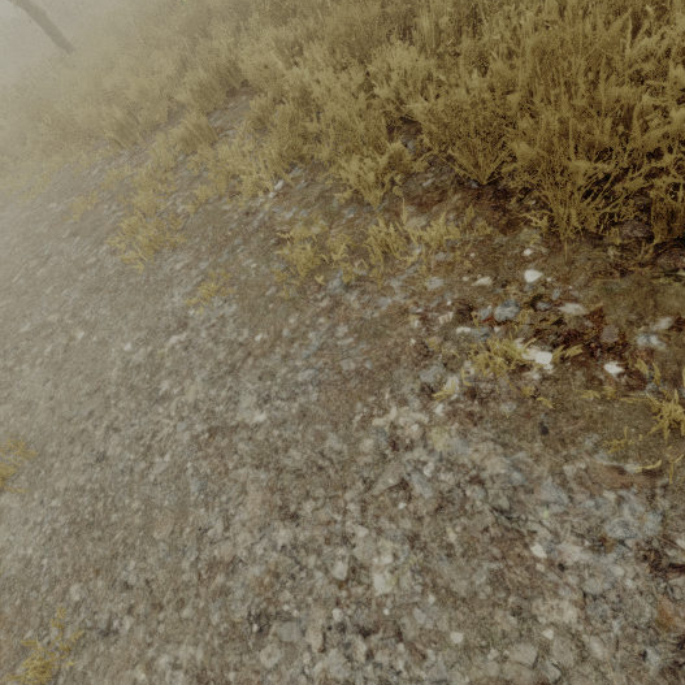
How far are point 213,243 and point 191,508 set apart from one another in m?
2.21

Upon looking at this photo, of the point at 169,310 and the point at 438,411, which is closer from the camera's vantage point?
the point at 438,411

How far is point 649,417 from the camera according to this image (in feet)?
4.99

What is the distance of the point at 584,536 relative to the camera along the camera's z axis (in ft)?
4.55

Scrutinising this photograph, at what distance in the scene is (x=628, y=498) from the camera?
1405 mm

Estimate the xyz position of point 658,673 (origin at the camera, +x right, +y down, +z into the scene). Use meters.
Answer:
(0.86, 0.91, 1.15)

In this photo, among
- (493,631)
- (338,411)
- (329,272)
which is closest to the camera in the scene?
(493,631)

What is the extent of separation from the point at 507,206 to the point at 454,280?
561 mm

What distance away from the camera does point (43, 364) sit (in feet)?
11.4

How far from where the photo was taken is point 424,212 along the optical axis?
2.63 metres

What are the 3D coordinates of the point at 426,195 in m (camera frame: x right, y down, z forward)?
(0.53, -0.93, 2.71)

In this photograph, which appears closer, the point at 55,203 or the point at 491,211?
the point at 491,211

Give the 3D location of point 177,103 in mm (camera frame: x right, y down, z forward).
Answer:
(-2410, -3469, 6085)

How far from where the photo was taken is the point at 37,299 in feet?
14.1

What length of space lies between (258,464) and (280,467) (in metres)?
0.13

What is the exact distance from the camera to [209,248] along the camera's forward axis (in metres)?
3.43

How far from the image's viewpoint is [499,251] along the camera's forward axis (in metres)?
2.22

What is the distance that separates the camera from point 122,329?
327 cm

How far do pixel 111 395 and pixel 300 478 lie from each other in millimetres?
1728

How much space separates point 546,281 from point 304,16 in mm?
5841

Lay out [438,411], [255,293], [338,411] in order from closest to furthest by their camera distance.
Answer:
[438,411] → [338,411] → [255,293]

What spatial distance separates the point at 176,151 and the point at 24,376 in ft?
10.4

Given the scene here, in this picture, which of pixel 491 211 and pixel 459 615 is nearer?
pixel 459 615
